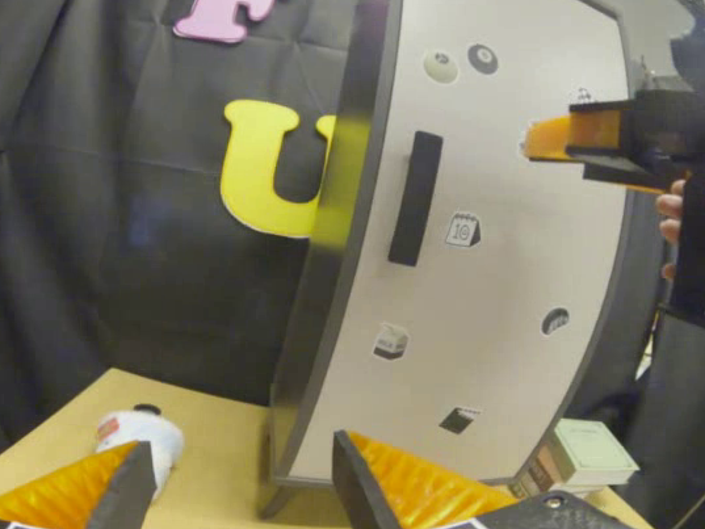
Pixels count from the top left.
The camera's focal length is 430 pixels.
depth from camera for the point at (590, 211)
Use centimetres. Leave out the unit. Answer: 48
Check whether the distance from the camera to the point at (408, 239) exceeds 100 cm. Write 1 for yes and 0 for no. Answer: 0
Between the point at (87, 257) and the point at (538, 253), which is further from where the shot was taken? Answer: point at (87, 257)
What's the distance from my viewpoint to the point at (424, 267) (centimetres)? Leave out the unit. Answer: 44
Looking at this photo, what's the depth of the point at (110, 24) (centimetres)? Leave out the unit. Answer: 71
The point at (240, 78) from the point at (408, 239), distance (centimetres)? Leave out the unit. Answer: 64
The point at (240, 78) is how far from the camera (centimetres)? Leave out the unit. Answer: 81
